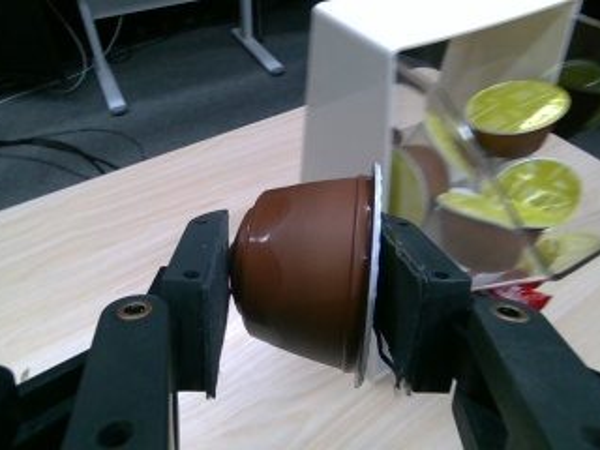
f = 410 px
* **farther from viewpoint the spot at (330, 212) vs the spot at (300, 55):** the spot at (300, 55)
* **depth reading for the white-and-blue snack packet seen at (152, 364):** not in this picture
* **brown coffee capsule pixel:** (308, 269)
